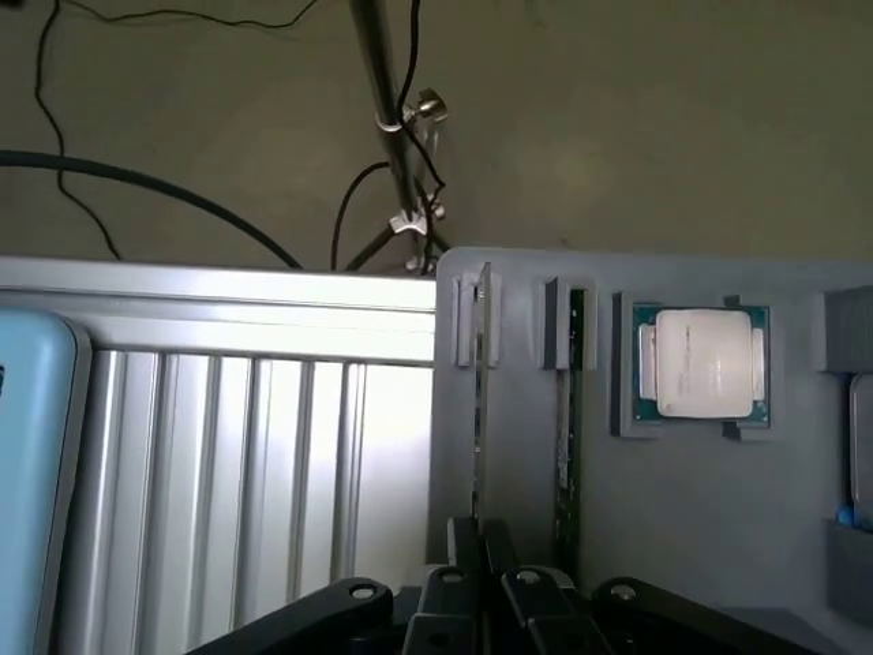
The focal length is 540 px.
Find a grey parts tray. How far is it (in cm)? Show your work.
Pixel: (699, 512)
Edge pixels: (433, 442), (844, 456)
Apparent size = √((844 - 433)² + (456 - 442)²) = 411 px
Actual size ≈ 16.8 cm
Distance = focal length × actual size / apparent size = 540 × 16.8 / 411 = 22.1 cm
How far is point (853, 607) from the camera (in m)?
0.20
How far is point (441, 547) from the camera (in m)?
0.21
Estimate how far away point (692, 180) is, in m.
1.11
